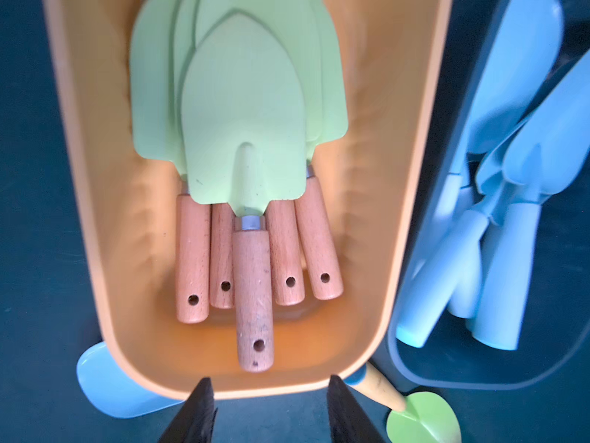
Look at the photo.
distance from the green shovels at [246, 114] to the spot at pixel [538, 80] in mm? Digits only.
191
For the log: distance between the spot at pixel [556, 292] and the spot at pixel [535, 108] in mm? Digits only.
137
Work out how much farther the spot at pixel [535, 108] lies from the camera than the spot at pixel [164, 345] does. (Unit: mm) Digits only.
35
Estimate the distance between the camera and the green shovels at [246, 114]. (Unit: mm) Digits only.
142
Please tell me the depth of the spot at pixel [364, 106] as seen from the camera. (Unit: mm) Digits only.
168
